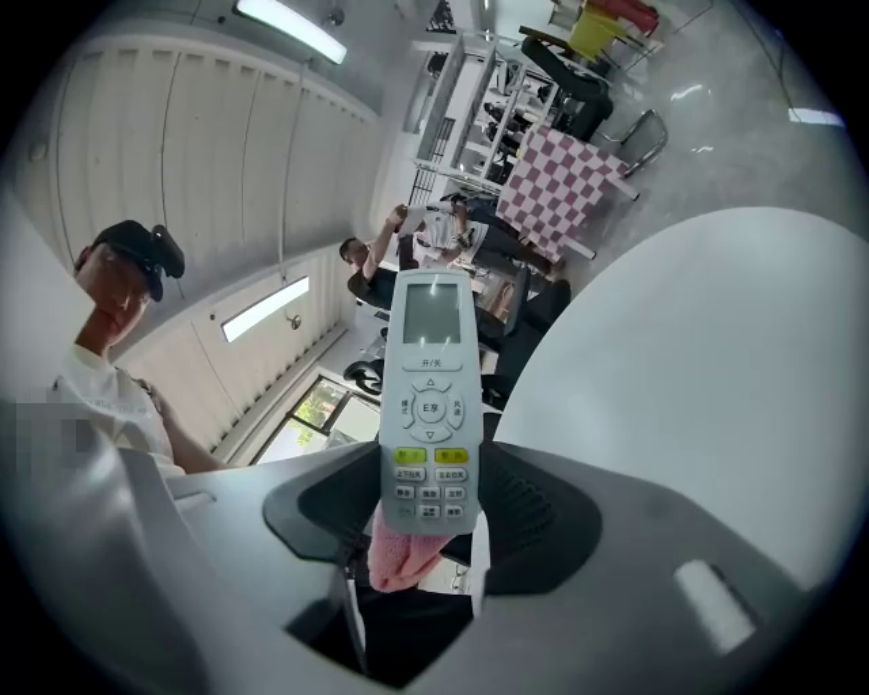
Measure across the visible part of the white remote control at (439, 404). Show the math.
Real span ≈ 4.8 cm
Endpoints: (382, 403), (481, 405)
Span in pixels = √((481 − 382)² + (405 − 403)²) = 99 px
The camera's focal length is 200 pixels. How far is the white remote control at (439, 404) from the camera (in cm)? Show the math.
Distance from the camera = focal length × real span ÷ span in pixels = 200 × 4.8 ÷ 99 = 9.7 cm
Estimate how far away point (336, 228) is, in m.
2.79
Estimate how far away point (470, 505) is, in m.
0.08
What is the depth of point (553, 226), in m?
1.09
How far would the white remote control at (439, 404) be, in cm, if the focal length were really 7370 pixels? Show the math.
Distance from the camera = focal length × real span ÷ span in pixels = 7370 × 4.8 ÷ 99 = 357.3 cm
